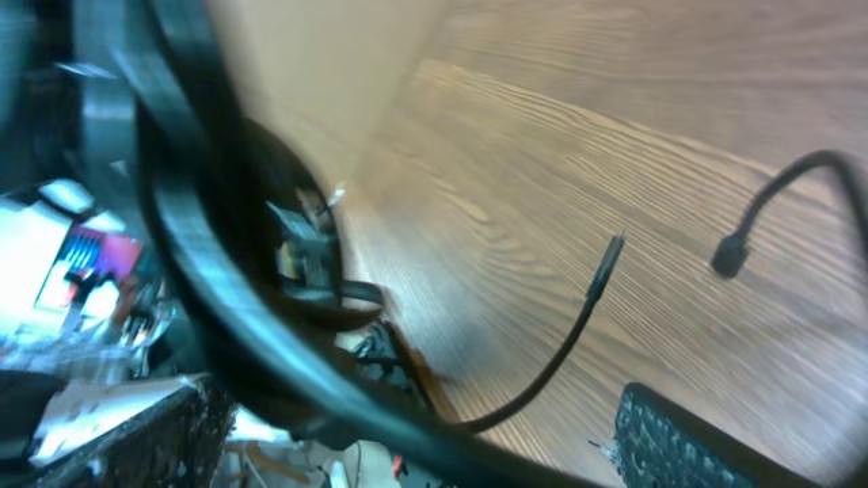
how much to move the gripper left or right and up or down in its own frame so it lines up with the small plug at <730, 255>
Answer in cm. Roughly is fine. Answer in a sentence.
It's 22 cm to the right and 7 cm down in the gripper's frame.
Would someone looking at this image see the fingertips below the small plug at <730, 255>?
Yes.
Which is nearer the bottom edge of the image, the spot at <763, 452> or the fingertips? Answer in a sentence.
The spot at <763, 452> is closer to the bottom edge than the fingertips.
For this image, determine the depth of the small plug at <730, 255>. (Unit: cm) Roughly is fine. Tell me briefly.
32 cm.
